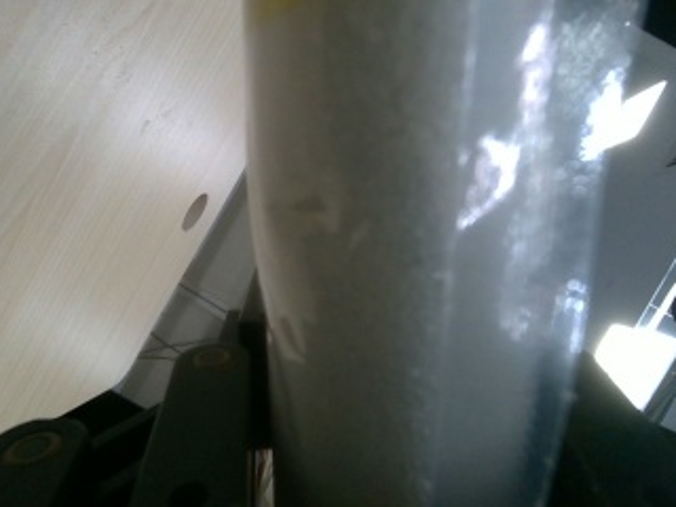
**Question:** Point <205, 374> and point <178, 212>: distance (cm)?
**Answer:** Best guess: 37.5 cm.

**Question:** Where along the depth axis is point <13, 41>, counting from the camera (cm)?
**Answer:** Around 19.2 cm.

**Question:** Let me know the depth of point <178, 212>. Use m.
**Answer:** Close to 0.420 m.

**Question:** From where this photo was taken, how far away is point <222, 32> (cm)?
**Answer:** It's 33.0 cm away.

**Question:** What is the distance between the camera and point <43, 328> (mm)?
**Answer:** I'd say 317 mm.

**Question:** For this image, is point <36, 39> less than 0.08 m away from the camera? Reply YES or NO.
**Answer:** NO

